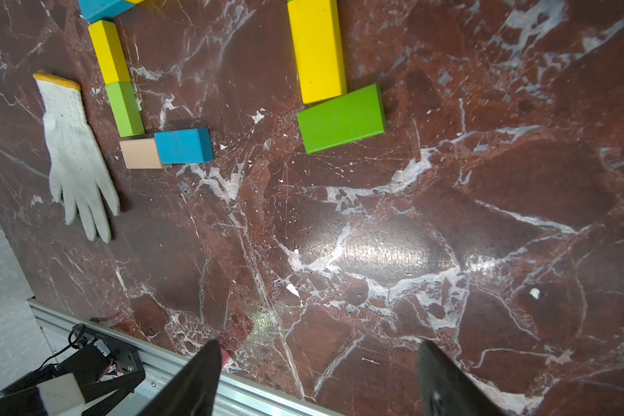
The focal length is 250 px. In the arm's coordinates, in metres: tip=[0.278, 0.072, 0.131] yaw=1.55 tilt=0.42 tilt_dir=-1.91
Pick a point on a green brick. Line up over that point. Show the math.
Green brick: pixel (345, 120)
Spot straight below the gripper: (382, 222)
Gap right in the picture: about -0.030 m
Gap up in the picture: about 0.072 m
Picture right, in the arm's axes = (cos(yaw), sin(yaw)) = (cos(1.55), sin(1.55)) = (0.021, 1.000)
Picture up, in the arm's axes = (-sin(yaw), cos(yaw)) = (-1.000, 0.021)
Move = gap right * picture right + gap up * picture up = -0.030 * (0.021, 1.000) + 0.072 * (-1.000, 0.021) = (-0.073, -0.028) m
Goal = tip + move = (0.278, 0.072) + (-0.073, -0.028) = (0.205, 0.044) m
Distance to move = sqrt((-0.073)^2 + (-0.028)^2) = 0.078 m
Lined up to begin with (within 0.02 m)? 0.078 >= 0.02, so no
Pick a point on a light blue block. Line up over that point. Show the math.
Light blue block: pixel (184, 146)
Spot straight below the gripper: (382, 222)
Gap right in the picture: about -0.189 m
Gap up in the picture: about 0.047 m
Picture right, in the arm's axes = (cos(yaw), sin(yaw)) = (cos(1.55), sin(1.55)) = (0.021, 1.000)
Picture up, in the arm's axes = (-sin(yaw), cos(yaw)) = (-1.000, 0.021)
Move = gap right * picture right + gap up * picture up = -0.189 * (0.021, 1.000) + 0.047 * (-1.000, 0.021) = (-0.051, -0.188) m
Goal = tip + move = (0.278, 0.072) + (-0.051, -0.188) = (0.227, -0.116) m
Distance to move = sqrt((-0.051)^2 + (-0.188)^2) = 0.195 m
Lined up to begin with (within 0.02 m)? 0.195 >= 0.02, so no
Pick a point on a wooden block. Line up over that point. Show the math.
Wooden block: pixel (312, 10)
Spot straight below the gripper: (382, 222)
Gap right in the picture: about -0.053 m
Gap up in the picture: about 0.136 m
Picture right, in the arm's axes = (cos(yaw), sin(yaw)) = (cos(1.55), sin(1.55)) = (0.021, 1.000)
Picture up, in the arm's axes = (-sin(yaw), cos(yaw)) = (-1.000, 0.021)
Move = gap right * picture right + gap up * picture up = -0.053 * (0.021, 1.000) + 0.136 * (-1.000, 0.021) = (-0.137, -0.050) m
Goal = tip + move = (0.278, 0.072) + (-0.137, -0.050) = (0.141, 0.022) m
Distance to move = sqrt((-0.137)^2 + (-0.050)^2) = 0.146 m
Lined up to begin with (within 0.02 m)? 0.146 >= 0.02, so no
